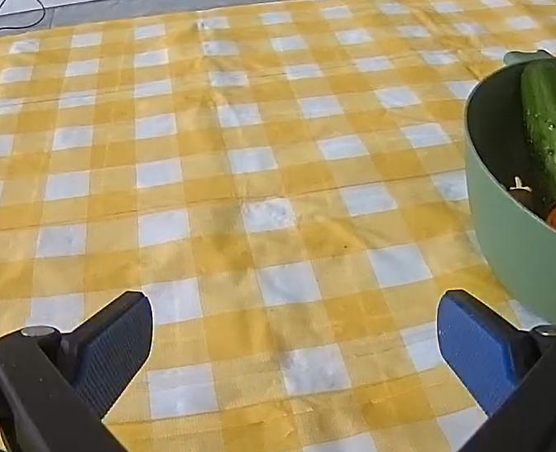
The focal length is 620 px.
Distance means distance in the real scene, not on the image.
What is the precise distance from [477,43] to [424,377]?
378 millimetres

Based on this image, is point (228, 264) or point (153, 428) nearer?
point (153, 428)

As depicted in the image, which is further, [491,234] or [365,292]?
[365,292]

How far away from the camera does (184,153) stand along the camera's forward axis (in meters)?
0.421

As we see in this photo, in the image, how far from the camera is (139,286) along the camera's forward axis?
13.07 inches

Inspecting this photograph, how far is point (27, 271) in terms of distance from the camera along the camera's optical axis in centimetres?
33.7

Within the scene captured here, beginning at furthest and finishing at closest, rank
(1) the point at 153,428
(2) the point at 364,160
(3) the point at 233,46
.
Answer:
(3) the point at 233,46 > (2) the point at 364,160 > (1) the point at 153,428

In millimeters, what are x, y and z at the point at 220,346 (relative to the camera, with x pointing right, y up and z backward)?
(-28, -60, -302)

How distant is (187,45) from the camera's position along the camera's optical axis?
1.785 feet

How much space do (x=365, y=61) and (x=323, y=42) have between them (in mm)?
53

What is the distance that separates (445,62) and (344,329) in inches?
12.14

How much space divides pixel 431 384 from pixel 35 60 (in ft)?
1.478

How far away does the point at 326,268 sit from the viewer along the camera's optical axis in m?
0.341

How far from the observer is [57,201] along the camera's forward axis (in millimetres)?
385

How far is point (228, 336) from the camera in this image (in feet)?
1.006

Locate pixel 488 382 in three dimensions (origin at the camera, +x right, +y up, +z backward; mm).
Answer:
(40, -31, -112)

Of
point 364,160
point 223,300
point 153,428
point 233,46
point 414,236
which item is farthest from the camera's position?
point 233,46

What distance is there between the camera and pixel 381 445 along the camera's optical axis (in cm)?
26.0

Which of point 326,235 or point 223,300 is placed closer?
point 223,300

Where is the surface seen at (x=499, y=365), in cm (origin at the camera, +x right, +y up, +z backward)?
(4.0, -2.6, -10.6)

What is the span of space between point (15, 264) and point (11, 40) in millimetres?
326

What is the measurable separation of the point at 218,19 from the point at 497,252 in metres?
0.401

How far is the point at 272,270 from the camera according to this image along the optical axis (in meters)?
0.340
